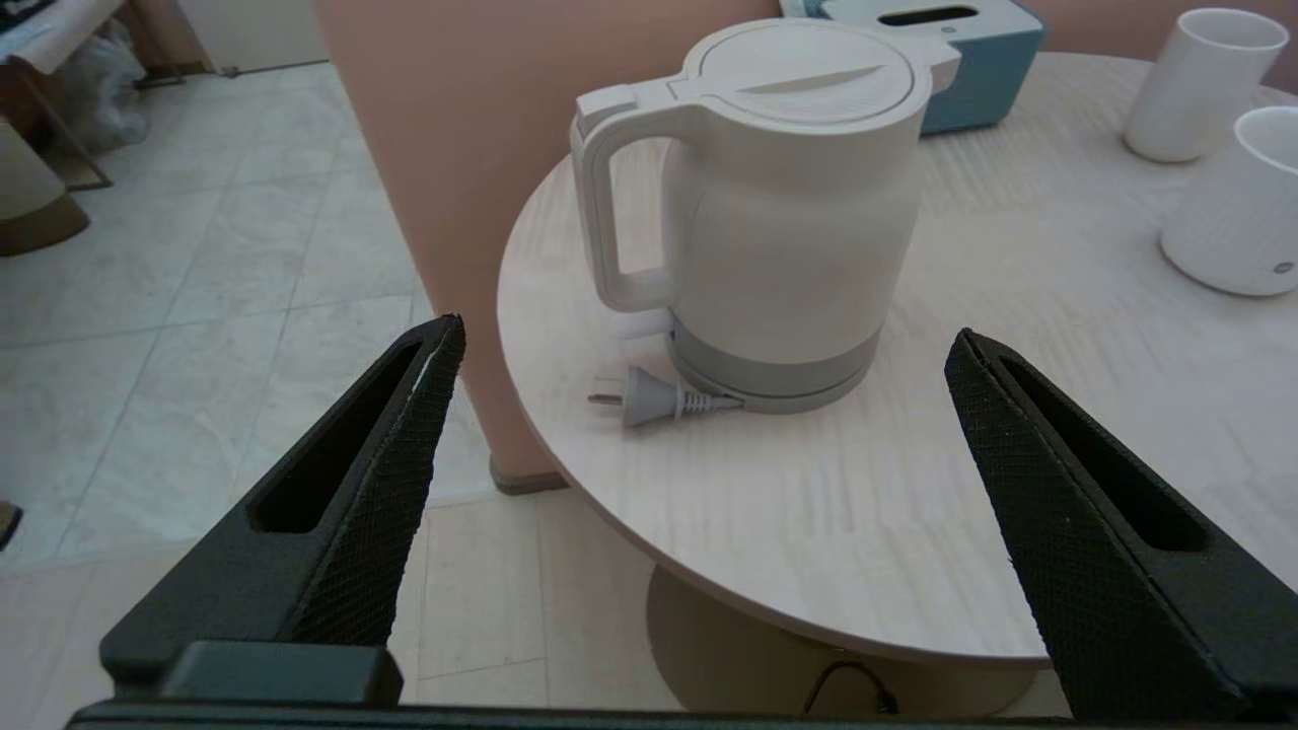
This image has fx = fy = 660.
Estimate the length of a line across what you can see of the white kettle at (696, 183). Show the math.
Actual span: about 17.5 cm
Opposite edges: (572, 150), (908, 241)
Span in the image = sqrt((908 - 572)^2 + (241 - 150)^2) = 348 px
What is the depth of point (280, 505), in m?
0.081
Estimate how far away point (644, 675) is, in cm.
107.0
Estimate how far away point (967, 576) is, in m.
0.341
